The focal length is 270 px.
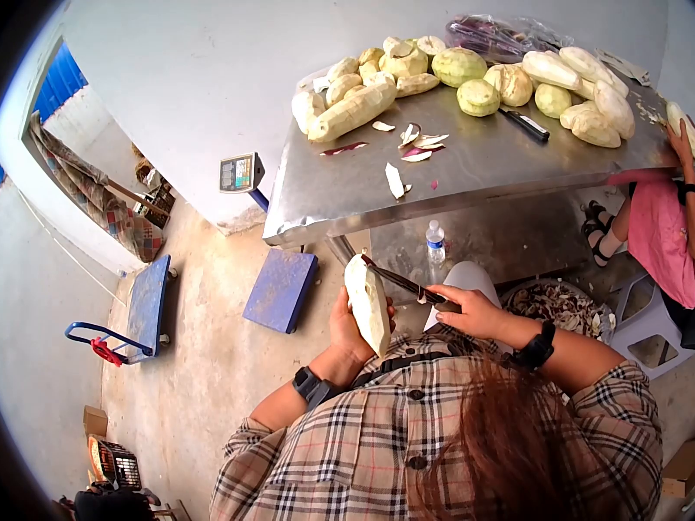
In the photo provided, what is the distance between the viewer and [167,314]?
1.68m

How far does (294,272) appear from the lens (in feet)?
4.22

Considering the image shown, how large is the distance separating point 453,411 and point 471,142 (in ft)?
1.45

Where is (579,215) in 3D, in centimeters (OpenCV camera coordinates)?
(108.3, -21.5, 88.3)

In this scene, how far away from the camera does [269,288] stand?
1281 millimetres

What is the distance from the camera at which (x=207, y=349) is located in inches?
53.76

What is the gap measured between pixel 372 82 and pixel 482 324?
1.985ft

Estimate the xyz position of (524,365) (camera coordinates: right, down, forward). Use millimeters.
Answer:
(250, 154, 297)

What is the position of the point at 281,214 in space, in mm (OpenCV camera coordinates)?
(-118, -80, 459)

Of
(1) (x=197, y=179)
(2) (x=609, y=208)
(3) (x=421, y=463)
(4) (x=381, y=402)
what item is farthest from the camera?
(1) (x=197, y=179)

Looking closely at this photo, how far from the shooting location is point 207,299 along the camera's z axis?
157.6 cm

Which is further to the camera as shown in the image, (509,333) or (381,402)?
(509,333)

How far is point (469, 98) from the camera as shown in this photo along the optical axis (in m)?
0.41

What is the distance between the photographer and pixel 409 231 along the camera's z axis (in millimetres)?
1091

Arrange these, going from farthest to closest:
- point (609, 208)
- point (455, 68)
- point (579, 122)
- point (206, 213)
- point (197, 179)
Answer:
point (206, 213) → point (197, 179) → point (609, 208) → point (455, 68) → point (579, 122)

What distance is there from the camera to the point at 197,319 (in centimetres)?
150.6

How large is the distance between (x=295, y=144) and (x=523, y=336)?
0.60 m

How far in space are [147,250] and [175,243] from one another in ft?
1.40

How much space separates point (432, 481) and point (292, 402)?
9.68 inches

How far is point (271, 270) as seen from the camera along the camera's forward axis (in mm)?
1345

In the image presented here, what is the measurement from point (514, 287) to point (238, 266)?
1.50 meters

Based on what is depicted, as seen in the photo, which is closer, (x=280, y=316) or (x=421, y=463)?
(x=421, y=463)

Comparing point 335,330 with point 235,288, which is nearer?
point 335,330
